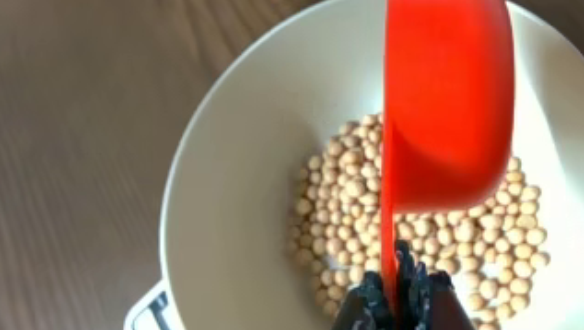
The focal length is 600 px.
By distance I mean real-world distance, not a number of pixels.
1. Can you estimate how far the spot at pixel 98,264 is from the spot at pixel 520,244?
My estimate is 0.244 meters.
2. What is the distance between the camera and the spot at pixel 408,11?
About 0.119 meters from the camera.
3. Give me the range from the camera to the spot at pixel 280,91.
It's roughly 0.264 meters from the lens.
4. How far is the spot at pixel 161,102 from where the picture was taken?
0.397 meters.
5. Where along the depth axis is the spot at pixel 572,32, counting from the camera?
The spot at pixel 572,32 sits about 0.301 meters away.
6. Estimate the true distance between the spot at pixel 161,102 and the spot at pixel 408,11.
Best guess: 0.297 meters.
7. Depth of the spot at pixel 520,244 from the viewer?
Close to 0.234 meters.
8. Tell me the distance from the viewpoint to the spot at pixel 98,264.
Maybe 0.370 meters.
